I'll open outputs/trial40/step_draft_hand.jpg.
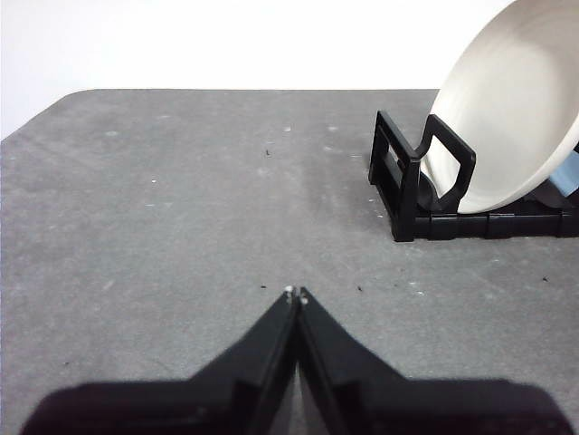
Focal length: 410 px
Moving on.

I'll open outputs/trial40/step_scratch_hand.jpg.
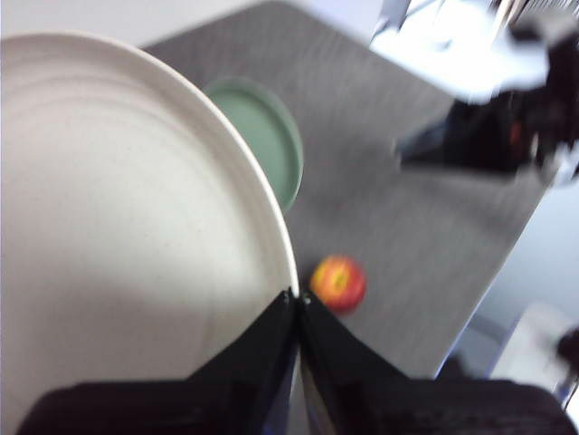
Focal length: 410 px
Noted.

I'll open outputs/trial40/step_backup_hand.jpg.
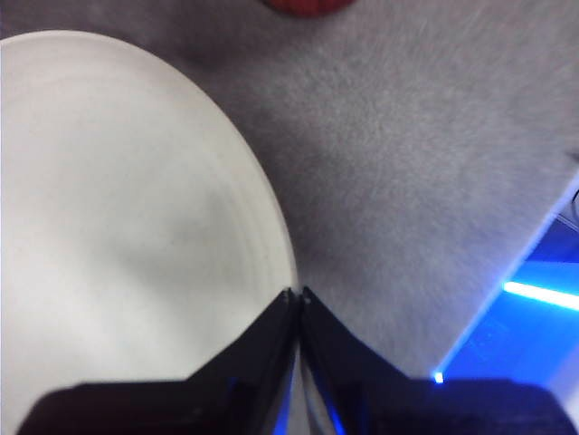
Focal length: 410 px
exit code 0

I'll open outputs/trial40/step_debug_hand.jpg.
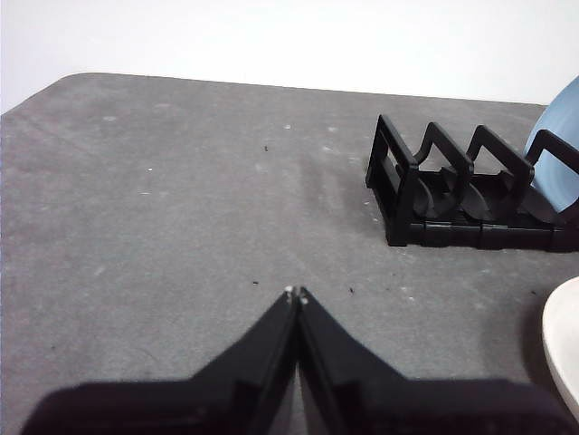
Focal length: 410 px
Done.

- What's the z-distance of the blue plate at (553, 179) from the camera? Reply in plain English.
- The camera is 423 millimeters from the blue plate at (553, 179).
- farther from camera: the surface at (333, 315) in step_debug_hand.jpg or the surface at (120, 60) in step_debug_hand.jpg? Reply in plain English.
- I think the surface at (120, 60) in step_debug_hand.jpg.
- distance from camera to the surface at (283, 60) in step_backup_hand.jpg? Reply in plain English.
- Somewhere near 201 millimeters.
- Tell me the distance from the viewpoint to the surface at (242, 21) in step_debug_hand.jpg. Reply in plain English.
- Roughly 694 millimeters.
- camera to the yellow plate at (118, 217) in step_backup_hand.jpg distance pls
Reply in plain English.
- It's roughly 171 millimeters from the lens.
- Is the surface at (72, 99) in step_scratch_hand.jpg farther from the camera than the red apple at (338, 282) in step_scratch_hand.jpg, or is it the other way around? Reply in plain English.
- the red apple at (338, 282) in step_scratch_hand.jpg
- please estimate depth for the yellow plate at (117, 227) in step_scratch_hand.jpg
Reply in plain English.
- Estimated at 164 millimeters.
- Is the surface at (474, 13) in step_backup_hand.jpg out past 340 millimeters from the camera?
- no
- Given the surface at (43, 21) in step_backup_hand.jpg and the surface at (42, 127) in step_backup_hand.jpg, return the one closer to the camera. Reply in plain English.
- The surface at (42, 127) in step_backup_hand.jpg, it seems.
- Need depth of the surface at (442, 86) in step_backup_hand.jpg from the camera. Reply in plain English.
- Somewhere near 190 millimeters.
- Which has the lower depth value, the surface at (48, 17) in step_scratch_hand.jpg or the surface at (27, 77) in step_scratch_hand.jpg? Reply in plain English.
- The surface at (27, 77) in step_scratch_hand.jpg is the nearer one.
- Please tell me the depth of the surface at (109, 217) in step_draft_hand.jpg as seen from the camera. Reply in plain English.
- Estimated at 384 millimeters.
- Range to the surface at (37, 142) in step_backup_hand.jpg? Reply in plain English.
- Approximately 167 millimeters.
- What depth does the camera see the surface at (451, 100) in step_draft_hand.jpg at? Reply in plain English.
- 441 millimeters, roughly.
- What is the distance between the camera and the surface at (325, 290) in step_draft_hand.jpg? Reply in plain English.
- Approximately 308 millimeters.
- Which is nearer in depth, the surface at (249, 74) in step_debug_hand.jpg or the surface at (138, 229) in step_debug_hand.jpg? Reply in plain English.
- Going with the surface at (138, 229) in step_debug_hand.jpg.
